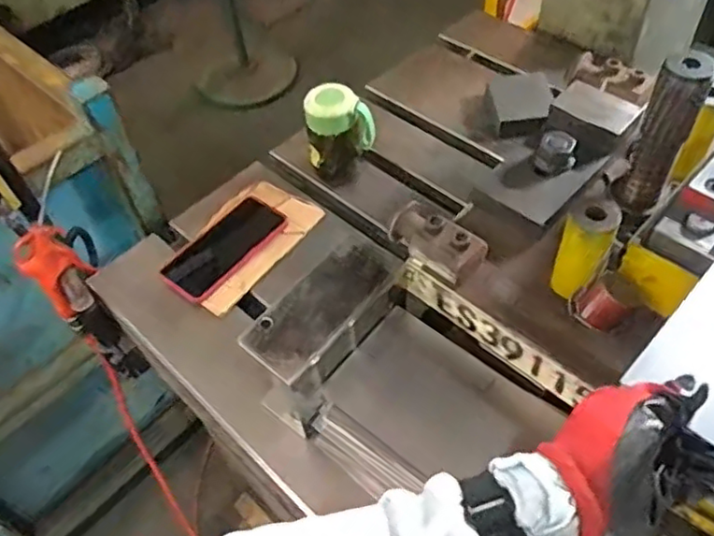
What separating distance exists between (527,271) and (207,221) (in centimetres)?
45.0

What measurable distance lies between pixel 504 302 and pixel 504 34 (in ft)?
2.27

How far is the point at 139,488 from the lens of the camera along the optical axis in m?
1.62

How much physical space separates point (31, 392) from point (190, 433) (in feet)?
1.86

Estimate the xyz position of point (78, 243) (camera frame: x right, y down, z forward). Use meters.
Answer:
(-0.436, -0.038, 0.991)

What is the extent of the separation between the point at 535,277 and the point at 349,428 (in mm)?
232

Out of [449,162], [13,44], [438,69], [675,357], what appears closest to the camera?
[675,357]

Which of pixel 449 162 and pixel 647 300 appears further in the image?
pixel 449 162

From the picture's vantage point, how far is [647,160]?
1.774 feet

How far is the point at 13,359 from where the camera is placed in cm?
117.7

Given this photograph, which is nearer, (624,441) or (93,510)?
(624,441)

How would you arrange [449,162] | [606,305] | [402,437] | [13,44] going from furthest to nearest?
[13,44], [449,162], [402,437], [606,305]

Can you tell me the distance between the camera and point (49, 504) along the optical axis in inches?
56.46

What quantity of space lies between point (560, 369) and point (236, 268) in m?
0.41

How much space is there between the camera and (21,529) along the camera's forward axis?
1398 millimetres

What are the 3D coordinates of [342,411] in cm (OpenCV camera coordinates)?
(-1.4, 13.9, 61.5)

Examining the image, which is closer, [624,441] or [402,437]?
[624,441]

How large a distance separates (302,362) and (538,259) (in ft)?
0.81

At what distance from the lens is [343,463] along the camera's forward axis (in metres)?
0.64

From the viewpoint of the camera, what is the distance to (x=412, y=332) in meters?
0.63

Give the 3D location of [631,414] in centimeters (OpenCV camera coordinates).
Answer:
(16.2, 8.7, 37.2)

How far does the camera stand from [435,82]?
101.8cm

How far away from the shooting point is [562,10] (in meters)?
1.01
